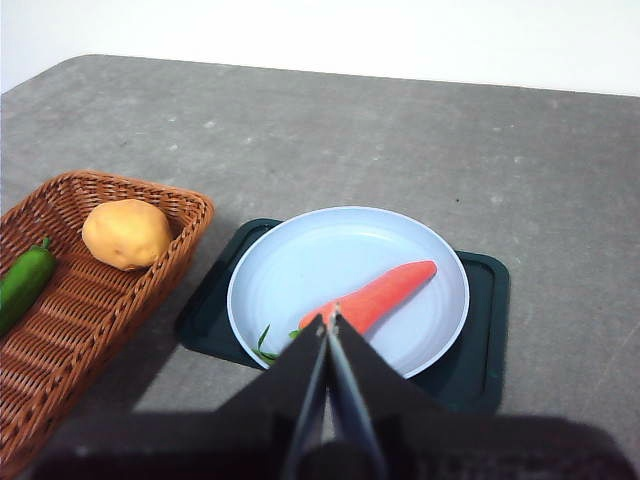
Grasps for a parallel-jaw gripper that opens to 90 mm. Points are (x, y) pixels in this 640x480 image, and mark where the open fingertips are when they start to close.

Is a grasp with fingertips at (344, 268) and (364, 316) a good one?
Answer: No

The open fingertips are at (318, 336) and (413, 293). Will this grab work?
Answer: No

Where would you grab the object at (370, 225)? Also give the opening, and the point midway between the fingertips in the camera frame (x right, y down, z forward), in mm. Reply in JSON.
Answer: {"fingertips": [[357, 273], [379, 362]], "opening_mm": 88, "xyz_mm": [32, 61, 363]}

